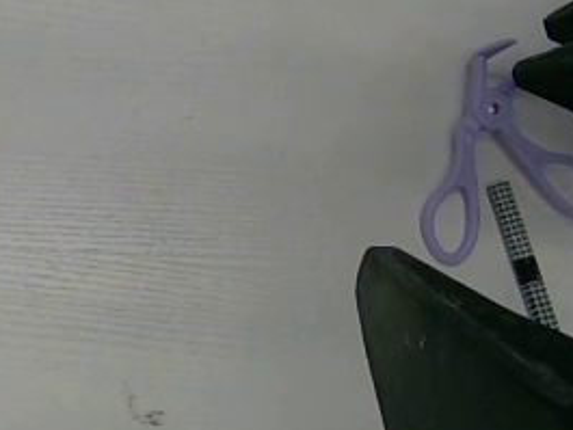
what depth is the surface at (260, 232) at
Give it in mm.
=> Roughly 375 millimetres.
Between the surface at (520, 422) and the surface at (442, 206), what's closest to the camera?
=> The surface at (520, 422).
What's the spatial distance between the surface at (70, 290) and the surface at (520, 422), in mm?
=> Roughly 283 millimetres.
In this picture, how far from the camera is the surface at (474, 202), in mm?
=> Roughly 399 millimetres.
